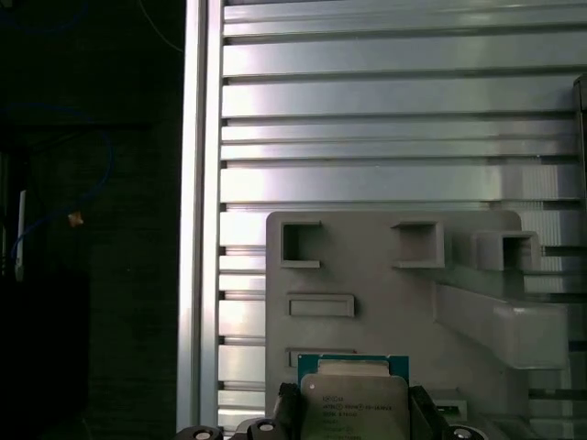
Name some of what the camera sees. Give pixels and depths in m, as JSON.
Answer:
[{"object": "grey fixture tray", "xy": [385, 303], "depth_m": 0.318}, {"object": "cpu", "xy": [353, 397], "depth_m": 0.149}]

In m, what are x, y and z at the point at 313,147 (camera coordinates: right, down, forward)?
(0.018, -0.072, 0.335)

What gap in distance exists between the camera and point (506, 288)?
318 mm

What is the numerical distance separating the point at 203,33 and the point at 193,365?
0.322 m

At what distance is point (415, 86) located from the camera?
1.090 ft

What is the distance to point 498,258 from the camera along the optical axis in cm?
27.5

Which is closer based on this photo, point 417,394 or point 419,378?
point 417,394

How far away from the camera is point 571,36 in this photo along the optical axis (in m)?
0.327

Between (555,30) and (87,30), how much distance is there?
4.921ft

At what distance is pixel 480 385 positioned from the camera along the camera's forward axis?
31.3cm

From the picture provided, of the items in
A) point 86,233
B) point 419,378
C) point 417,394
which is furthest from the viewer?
point 86,233

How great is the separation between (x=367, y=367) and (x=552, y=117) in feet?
1.003

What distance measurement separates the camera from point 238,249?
0.335m

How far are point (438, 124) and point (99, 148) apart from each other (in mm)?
1270

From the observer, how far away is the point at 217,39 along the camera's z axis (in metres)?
0.356

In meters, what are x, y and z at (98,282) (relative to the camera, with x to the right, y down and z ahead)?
(-0.679, 0.200, 1.257)

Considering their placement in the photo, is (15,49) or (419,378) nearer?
(419,378)

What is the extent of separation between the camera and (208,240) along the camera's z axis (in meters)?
0.330
